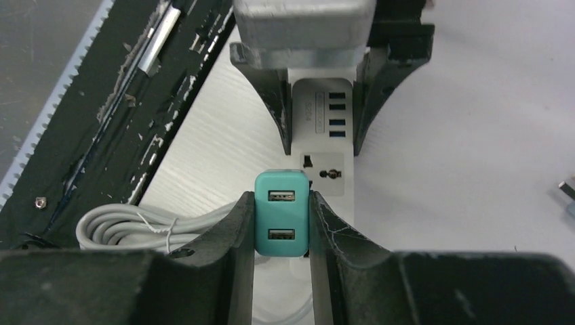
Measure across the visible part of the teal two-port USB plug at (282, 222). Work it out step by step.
Actual span ≈ 3.9 cm
Opposite edges: (282, 170), (282, 256)
Span in the image = 256 - 170 = 86 px
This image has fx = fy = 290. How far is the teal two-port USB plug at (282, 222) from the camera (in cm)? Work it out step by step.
Depth = focal length × actual span / span in the image = 290 × 3.9 / 86 = 13.2 cm
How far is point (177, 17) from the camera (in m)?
0.282
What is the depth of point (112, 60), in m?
0.282
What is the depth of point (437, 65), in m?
0.257
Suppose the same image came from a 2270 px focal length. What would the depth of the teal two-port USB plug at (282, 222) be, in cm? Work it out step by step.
Depth = focal length × actual span / span in the image = 2270 × 3.9 / 86 = 102.9 cm
